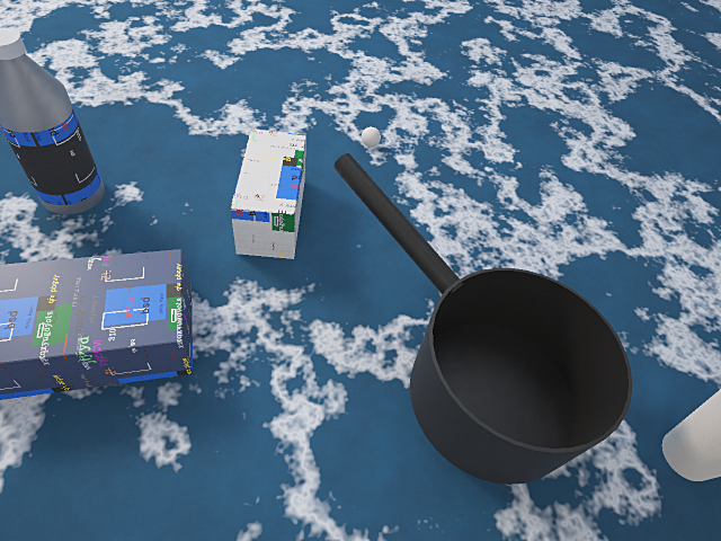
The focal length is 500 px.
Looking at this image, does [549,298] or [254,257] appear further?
[254,257]

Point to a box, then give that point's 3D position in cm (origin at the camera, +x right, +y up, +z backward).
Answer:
(269, 194), at (-9.4, 7.9, -51.8)

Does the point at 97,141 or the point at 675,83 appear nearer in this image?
the point at 97,141

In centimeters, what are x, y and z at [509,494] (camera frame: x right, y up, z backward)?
(13.0, -19.4, -43.3)

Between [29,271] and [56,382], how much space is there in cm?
10.2

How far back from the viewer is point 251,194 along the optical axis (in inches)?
20.28

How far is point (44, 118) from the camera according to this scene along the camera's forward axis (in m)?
0.474

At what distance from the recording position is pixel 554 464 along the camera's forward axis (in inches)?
15.52

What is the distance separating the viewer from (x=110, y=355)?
41.2 cm

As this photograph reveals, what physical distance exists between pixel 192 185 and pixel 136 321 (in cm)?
24.3

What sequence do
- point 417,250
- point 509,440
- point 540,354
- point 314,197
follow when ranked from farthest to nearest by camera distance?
1. point 314,197
2. point 540,354
3. point 417,250
4. point 509,440

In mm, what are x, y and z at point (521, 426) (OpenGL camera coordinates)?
(151, -146, -468)

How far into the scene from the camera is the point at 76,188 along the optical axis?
0.544 m

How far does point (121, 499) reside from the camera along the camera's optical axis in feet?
1.298

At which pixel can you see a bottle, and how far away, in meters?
(45, 132), 0.483 meters

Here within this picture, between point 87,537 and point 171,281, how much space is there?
20.9 centimetres

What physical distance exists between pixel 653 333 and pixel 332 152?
451mm

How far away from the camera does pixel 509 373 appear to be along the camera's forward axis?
501mm

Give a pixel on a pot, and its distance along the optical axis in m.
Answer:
(506,361), 0.509 m

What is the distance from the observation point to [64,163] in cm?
51.7
